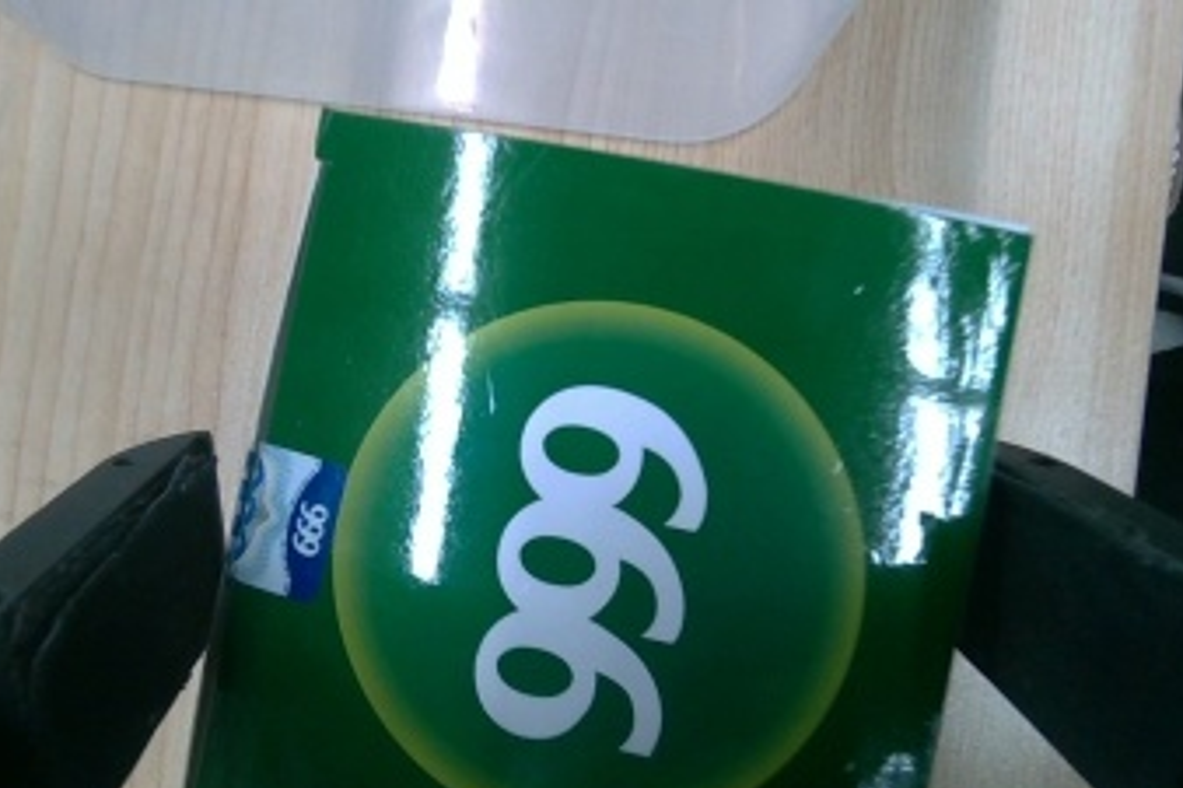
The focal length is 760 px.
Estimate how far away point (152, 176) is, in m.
0.169
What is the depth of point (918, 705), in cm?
7.3
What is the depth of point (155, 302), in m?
0.168
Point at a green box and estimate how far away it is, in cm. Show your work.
Position in the image: (610, 499)
Edges: (250, 469), (964, 595)
Apparent span = sqrt((964 - 250)^2 + (595 - 469)^2) = 725 px
Actual span: about 7.2 cm
Distance from the camera = focal length * actual span / apparent span = 760 * 7.2 / 725 = 7.5 cm
